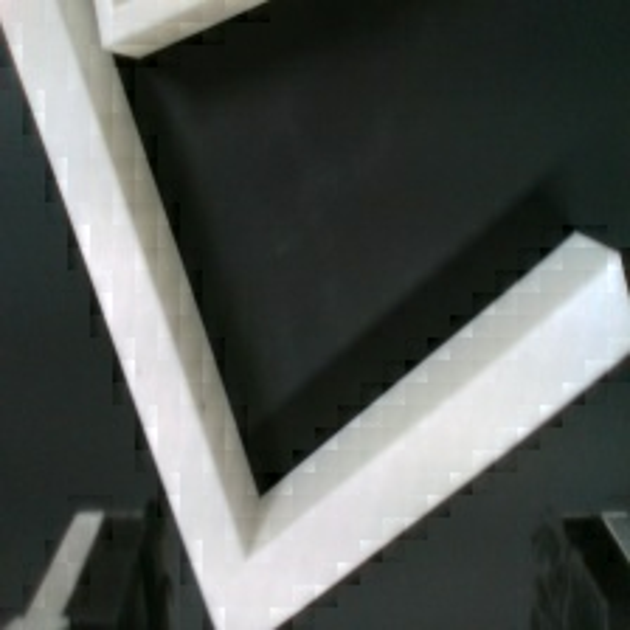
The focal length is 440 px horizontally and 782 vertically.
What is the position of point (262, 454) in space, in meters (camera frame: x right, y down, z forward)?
(-0.025, 0.036, 0.199)

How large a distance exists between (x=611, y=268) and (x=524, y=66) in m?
0.06

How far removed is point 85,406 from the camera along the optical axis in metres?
0.20

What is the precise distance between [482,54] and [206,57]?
0.361 feet

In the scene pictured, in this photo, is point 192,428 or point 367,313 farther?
point 367,313

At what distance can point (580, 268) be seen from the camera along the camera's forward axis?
0.17m

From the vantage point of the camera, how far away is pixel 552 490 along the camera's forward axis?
200mm

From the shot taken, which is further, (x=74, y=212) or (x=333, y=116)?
(x=333, y=116)

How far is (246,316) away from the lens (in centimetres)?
19.2

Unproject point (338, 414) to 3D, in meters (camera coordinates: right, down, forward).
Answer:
(0.009, 0.026, 0.196)

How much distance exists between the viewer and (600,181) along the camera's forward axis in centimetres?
18.2

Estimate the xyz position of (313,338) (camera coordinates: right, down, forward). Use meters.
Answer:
(-0.003, 0.007, 0.193)

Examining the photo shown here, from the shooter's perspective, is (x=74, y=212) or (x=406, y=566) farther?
(x=406, y=566)

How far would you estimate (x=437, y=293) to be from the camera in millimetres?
189

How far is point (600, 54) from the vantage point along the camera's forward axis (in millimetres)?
176

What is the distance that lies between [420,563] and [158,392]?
0.12m

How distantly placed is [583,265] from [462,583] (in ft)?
0.32

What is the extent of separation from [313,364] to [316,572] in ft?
0.16

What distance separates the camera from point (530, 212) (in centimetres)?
18.4

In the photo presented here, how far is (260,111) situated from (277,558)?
0.334ft

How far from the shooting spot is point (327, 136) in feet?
0.60
